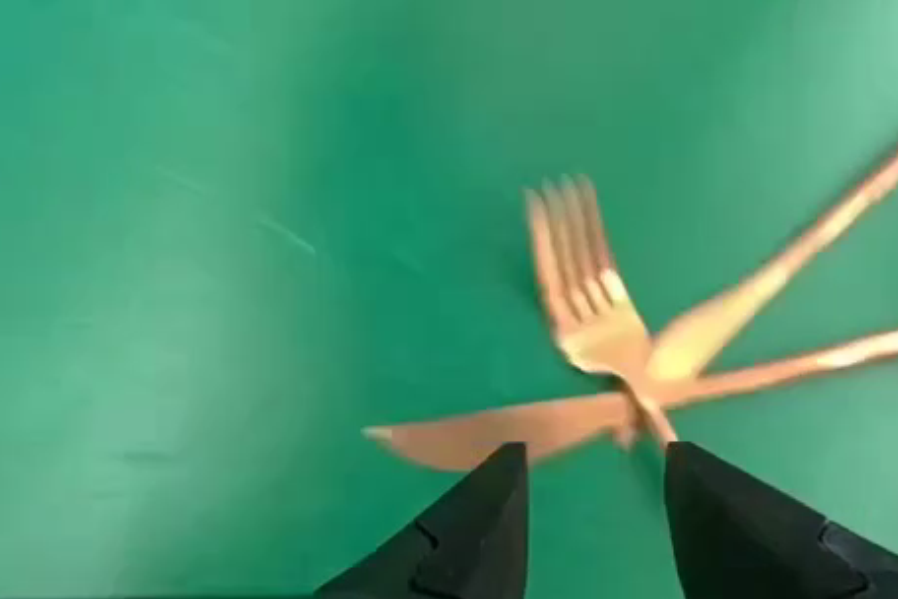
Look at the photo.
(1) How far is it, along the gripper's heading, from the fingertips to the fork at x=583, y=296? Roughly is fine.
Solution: 8 cm.
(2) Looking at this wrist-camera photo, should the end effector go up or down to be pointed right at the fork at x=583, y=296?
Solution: Up.
